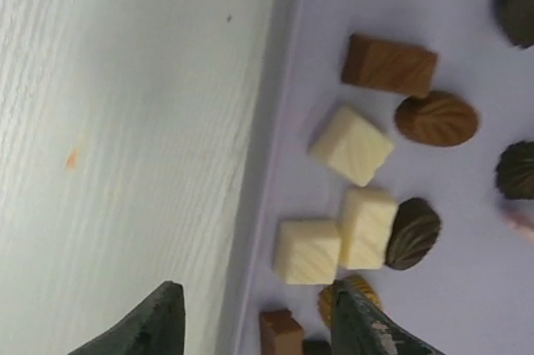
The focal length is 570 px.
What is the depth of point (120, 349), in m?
0.096
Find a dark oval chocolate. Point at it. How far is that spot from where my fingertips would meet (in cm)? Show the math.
Where the fingertips would meet: pixel (256, 289), depth ≈ 14.9 cm
Dark oval chocolate: pixel (418, 223), depth ≈ 25.9 cm
Forward = object depth − fingertip depth = 25.9 − 14.9 = 11.0 cm
Right of the fingertips ≈ 7.3 cm
Down from the fingertips ≈ -1.6 cm
Straight-line distance = √(forward² + right² + down²) = √(11.0² + 7.3² + (-1.6)²) = 13.3 cm
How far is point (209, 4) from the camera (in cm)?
20.8
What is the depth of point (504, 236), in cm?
29.2
